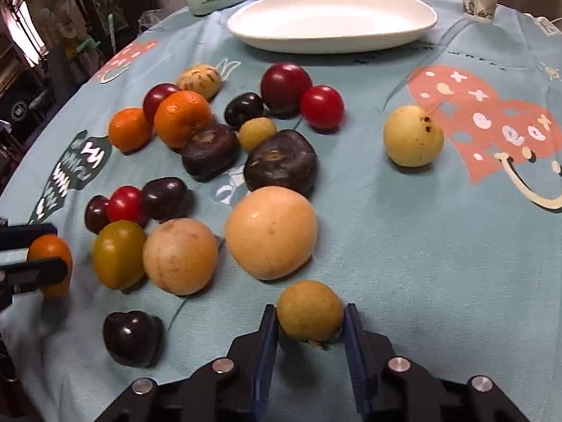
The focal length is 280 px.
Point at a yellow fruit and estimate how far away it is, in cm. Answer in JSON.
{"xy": [309, 309], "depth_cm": 10.9}
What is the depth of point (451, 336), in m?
0.117
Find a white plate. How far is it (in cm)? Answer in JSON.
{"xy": [342, 19], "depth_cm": 27.2}
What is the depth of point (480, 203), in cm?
14.7
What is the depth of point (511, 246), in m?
0.132
